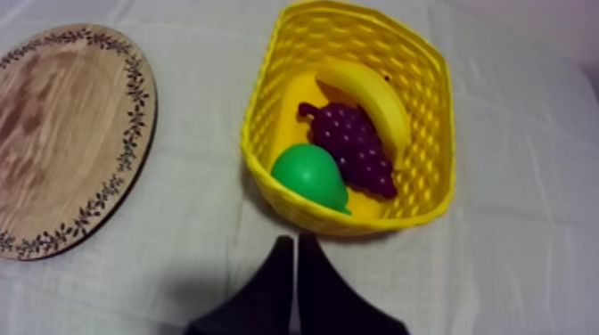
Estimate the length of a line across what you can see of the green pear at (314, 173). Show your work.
Actual size ≈ 6.9 cm
Opposite edges: (279, 156), (347, 189)
Size in the image = √((347 − 279)² + (189 − 156)²) = 76 px
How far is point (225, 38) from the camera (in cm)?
39.8
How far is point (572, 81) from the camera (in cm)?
54.7
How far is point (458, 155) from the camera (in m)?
0.405
